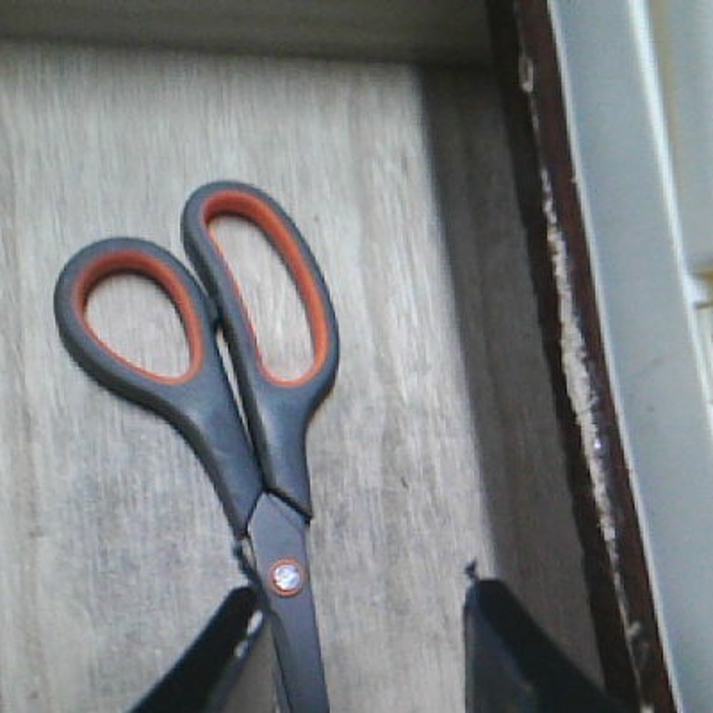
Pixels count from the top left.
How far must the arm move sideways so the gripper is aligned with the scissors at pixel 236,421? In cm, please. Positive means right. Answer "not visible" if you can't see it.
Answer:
-3.8
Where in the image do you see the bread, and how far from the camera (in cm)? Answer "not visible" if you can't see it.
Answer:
not visible
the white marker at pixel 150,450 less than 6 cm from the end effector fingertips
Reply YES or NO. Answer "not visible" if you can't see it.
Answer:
not visible
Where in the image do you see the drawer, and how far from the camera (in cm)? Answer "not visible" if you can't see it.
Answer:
403,266, 28.2 cm
